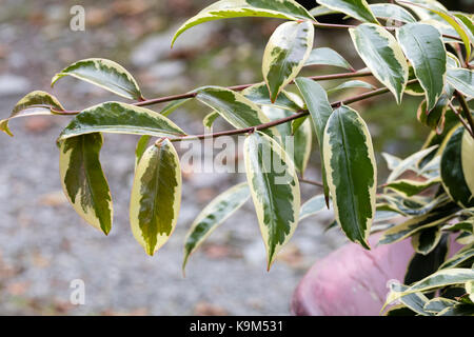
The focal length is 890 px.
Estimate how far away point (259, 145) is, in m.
0.589
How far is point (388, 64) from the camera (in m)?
0.585
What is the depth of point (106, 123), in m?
0.593
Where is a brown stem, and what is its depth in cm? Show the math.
Position in the image: (237, 90)
Edge pixels: (54, 112), (370, 74)
Span in pixels = √((370 − 54)² + (112 − 74)²) = 318 px
Real span ≈ 23.2 cm
Distance = focal length × real span ÷ span in pixels = 890 × 23.2 ÷ 318 = 64.9 cm
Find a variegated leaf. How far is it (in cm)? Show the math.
Position in the image: (351, 173)
Edge pixels: (342, 105), (362, 245)
Span in pixels = √((362 − 342)² + (245 − 105)²) = 141 px
Real span ≈ 9.2 cm
Distance = focal length × real span ÷ span in pixels = 890 × 9.2 ÷ 141 = 58.1 cm
